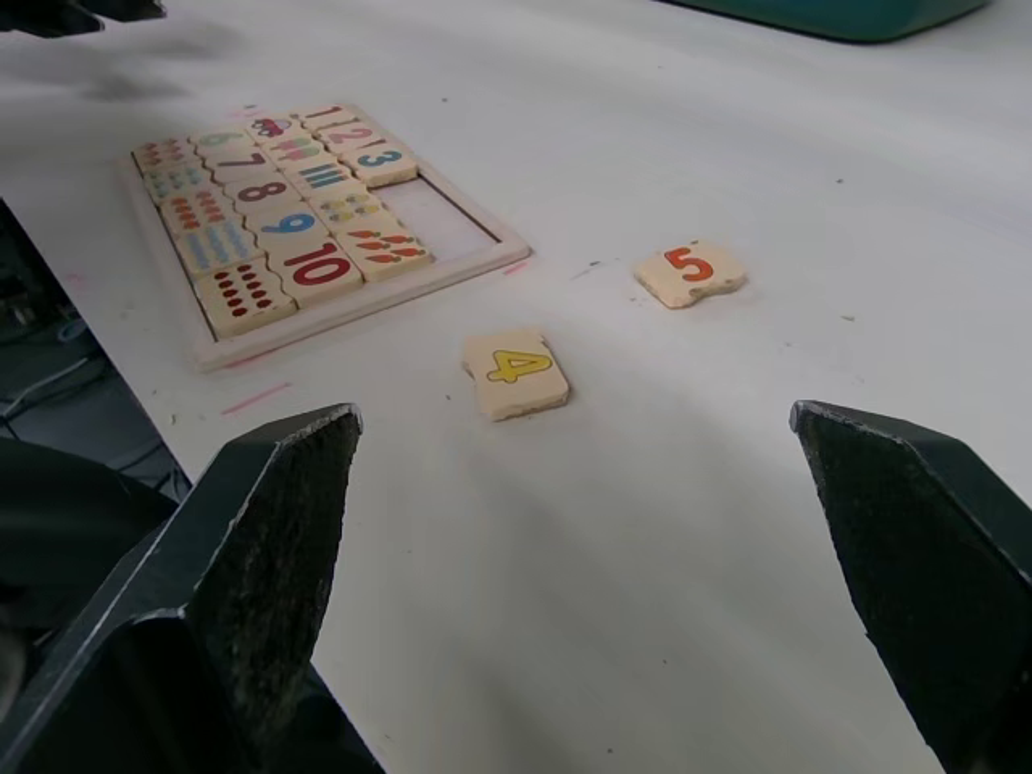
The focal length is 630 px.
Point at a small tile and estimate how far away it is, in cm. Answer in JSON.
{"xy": [242, 299], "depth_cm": 22.3}
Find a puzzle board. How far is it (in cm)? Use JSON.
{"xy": [266, 197], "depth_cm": 27.9}
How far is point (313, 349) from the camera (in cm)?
21.2
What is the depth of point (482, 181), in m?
0.296
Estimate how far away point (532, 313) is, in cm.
22.4
